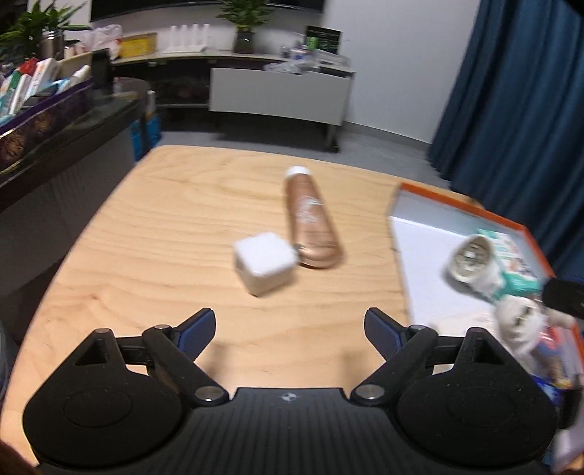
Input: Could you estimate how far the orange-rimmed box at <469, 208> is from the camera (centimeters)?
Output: 29.3 cm.
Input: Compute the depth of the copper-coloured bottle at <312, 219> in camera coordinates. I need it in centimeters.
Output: 25.7 cm.
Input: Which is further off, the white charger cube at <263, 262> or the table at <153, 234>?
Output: The table.
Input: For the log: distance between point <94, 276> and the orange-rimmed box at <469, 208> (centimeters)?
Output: 42.0 cm.
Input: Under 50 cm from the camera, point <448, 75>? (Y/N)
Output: N.
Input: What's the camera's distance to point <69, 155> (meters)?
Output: 0.248 m.
